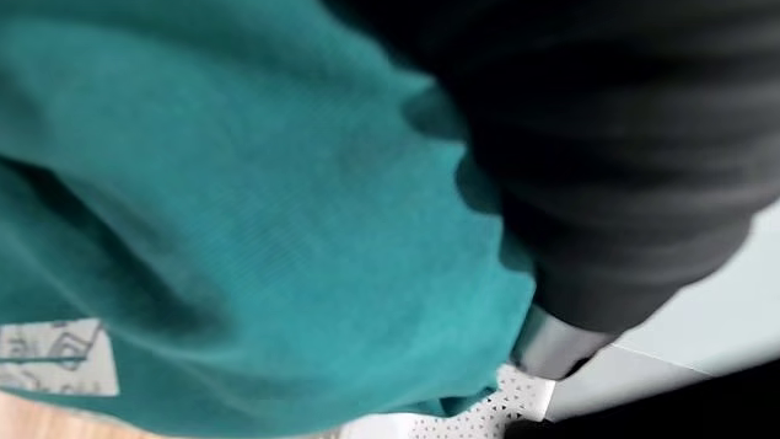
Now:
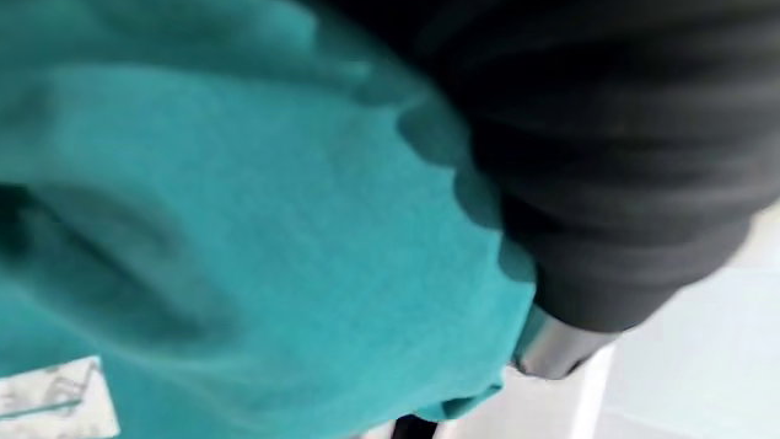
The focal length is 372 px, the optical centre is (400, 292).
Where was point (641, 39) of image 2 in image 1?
on the gripper
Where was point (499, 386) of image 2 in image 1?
on the gripper
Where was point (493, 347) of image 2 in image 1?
on the gripper
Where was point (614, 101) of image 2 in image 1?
on the gripper
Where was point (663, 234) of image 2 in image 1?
on the gripper
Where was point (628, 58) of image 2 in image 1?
on the gripper
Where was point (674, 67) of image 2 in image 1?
on the gripper
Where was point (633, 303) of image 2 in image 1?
on the gripper
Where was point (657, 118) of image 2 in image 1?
on the gripper
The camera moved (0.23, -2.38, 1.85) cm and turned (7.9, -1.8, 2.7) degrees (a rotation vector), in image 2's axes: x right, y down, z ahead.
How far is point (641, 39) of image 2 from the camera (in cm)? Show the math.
In image 1: it moves with the camera, so can't triangulate
Depth by eye ≈ 3.9 cm
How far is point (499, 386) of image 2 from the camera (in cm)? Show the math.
In image 1: it moves with the camera, so can't triangulate
Depth by eye ≈ 8.3 cm
